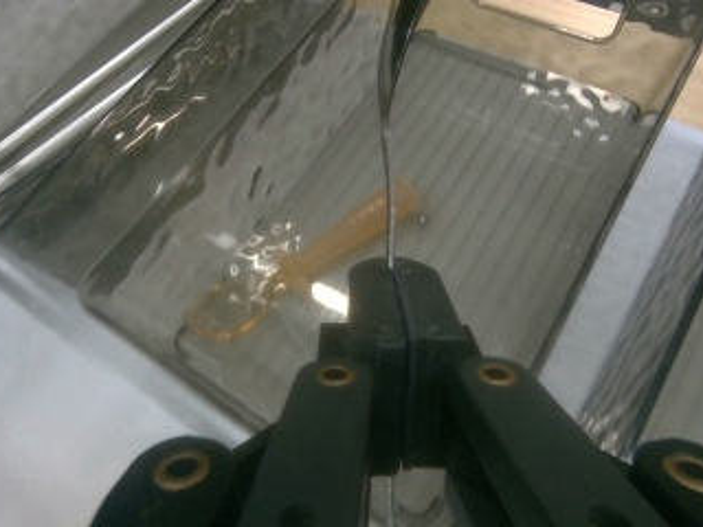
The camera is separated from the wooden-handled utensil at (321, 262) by 24.1 cm.
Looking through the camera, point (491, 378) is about 7.2 cm away.
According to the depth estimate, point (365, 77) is 28.9 cm from the camera.
